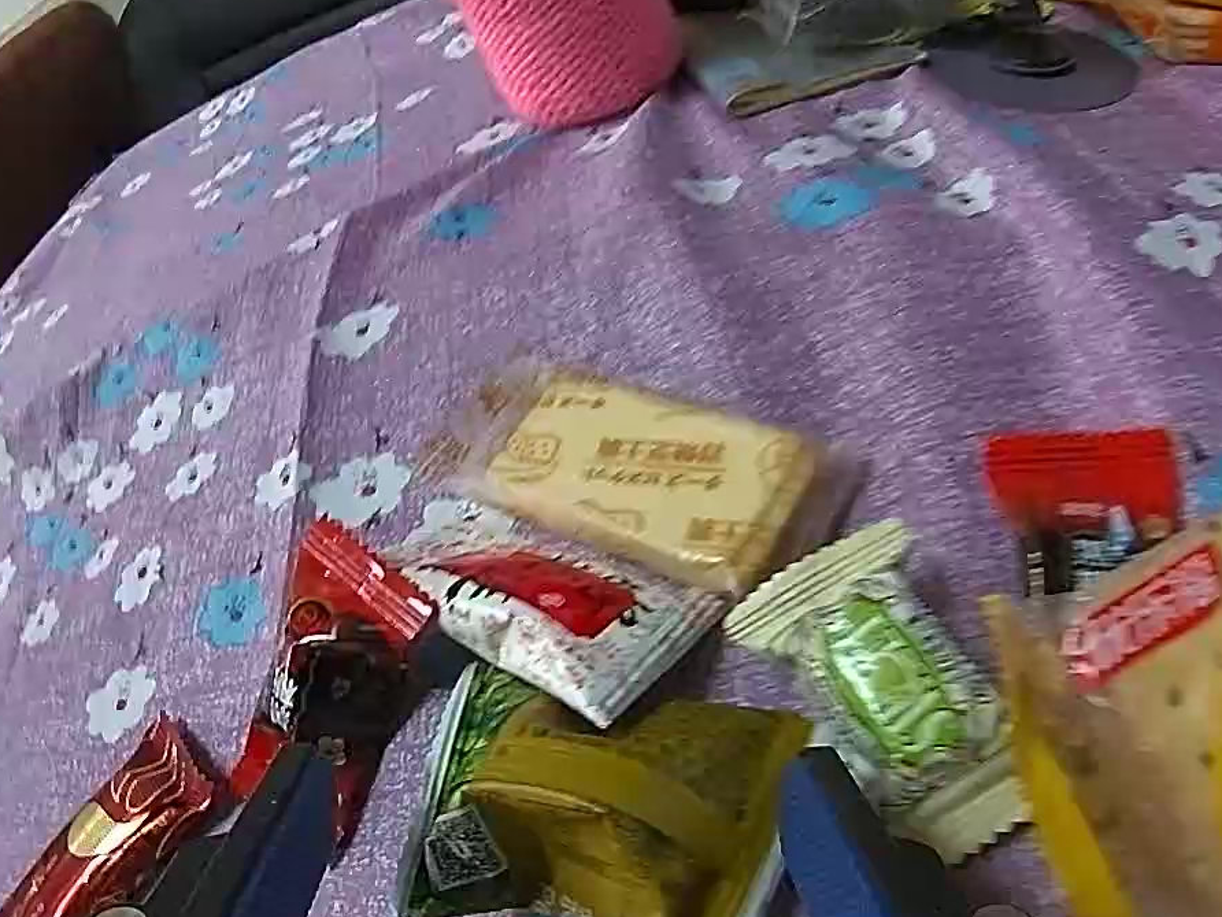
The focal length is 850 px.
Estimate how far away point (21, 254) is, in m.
1.26
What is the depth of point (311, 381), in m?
0.24
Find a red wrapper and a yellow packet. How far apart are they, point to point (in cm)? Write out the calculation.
Red wrapper: at (350, 627), depth ≈ 15.5 cm
Yellow packet: at (1210, 757), depth ≈ 8.2 cm
Gap across the image ≈ 12.3 cm
Depth gap = 15.5 - 8.2 = 7.3 cm
Total distance = √(gap across the image² + depth gap²) = √(12.3² + 7.3²) = 14.3 cm
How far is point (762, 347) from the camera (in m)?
0.19
